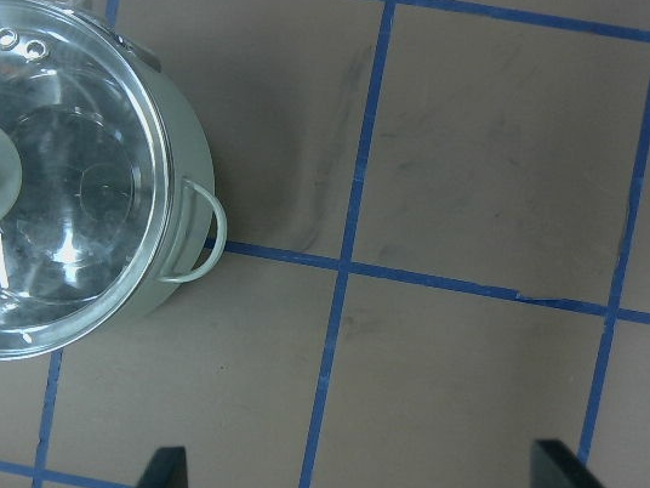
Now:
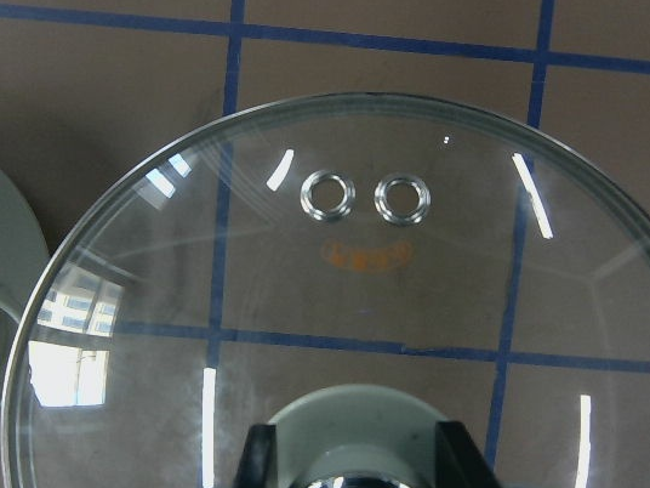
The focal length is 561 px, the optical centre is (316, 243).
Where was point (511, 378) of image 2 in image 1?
[618, 336]
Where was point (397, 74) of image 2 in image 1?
[531, 45]
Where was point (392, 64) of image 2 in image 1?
[527, 36]
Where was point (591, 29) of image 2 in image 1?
out of view
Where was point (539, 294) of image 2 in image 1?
[649, 252]
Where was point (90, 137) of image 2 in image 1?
[254, 79]
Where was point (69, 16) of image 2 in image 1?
out of view
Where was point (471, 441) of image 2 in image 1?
on the gripper
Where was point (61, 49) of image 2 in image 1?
[238, 1]
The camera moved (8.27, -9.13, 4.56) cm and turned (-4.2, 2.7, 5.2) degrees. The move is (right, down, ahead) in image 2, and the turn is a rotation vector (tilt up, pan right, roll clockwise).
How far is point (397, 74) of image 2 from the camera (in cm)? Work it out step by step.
Same point in image 1: (531, 45)
Lens distortion: small
With the camera's turn undone = (531, 45) rotated by (4.2, -2.7, -5.2) degrees = (486, -17)
Disparity in y = -17 - 74 = -91 px
Pixels from centre = -17 - 243 = -260 px
Depth = (focal length × move down - pixels from centre × move ahead) / disparity = (561 × (-9.13) - (-260) × 4.56) / (-91) = (-5121.93 - (-1185.6)) / (-91) = -3936.33 / (-91) = 43.3 cm
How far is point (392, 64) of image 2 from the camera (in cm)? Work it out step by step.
Same point in image 1: (527, 36)
Lens distortion: small
With the camera's turn undone = (527, 36) rotated by (4.2, -2.7, -5.2) degrees = (482, -26)
Disparity in x = 482 - 392 = 90 px
Pixels from centre = 482 - 316 = 166 px
Depth = (focal length × move right - pixels from centre × move ahead) / disparity = (561 × 8.27 - 166 × 4.56) / 90 = (4639.47 - 756.96) / 90 = 3882.51 / 90 = 43.1 cm
